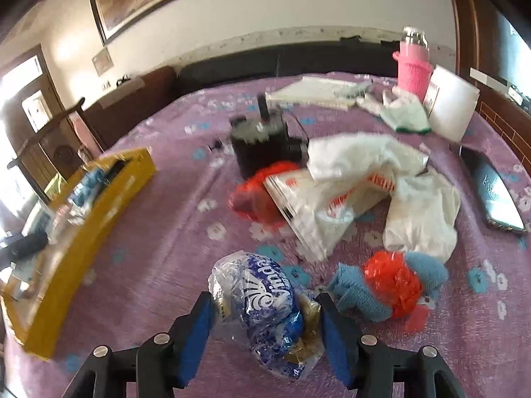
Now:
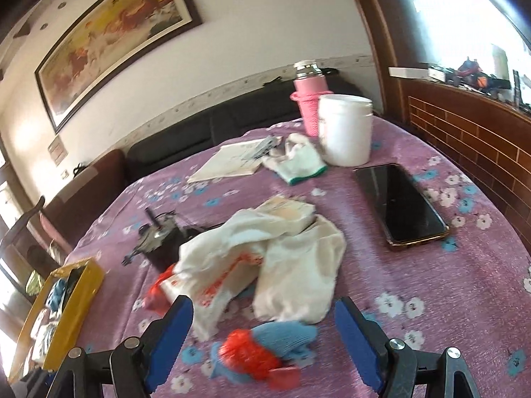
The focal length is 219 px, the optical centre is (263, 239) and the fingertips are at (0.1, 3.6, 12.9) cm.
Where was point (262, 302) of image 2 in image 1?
[400, 230]
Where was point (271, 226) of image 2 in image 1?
[403, 157]
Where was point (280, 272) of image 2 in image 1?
[417, 205]
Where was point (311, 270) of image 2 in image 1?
[441, 214]
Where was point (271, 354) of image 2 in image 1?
[422, 285]
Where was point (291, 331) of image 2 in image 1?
[435, 266]
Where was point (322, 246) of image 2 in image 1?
[445, 195]
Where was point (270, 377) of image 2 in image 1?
[410, 313]
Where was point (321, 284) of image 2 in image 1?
[449, 230]
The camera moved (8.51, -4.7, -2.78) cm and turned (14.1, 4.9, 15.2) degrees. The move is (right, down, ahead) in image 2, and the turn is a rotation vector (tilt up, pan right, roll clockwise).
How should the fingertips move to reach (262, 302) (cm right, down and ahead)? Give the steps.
Match in image 1: (400, 230)
Lens distortion: too large to triangulate
Depth: about 17.0 cm
Right of the camera: about -0.1 cm
Down from the camera: about 5.1 cm
Offset = (right, down, depth) - fingertips = (-0.1, 5.1, 17.0) - (0.1, 3.6, 12.9) = (-0.2, 1.5, 4.1) cm
Between the fingers? no
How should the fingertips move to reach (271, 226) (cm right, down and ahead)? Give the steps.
Match in image 1: (403, 157)
Lens distortion: too large to triangulate
Depth: about 20.7 cm
Right of the camera = (x - centre x) * depth / focal length = (271 - 263) * 20.7 / 219 = 0.8 cm
Down from the camera = (y - centre y) * depth / focal length = (226 - 239) * 20.7 / 219 = -1.2 cm
Offset = (right, down, depth) - fingertips = (0.8, -1.2, 20.7) - (0.1, 3.6, 12.9) = (0.7, -4.8, 7.8) cm
Between the fingers? no
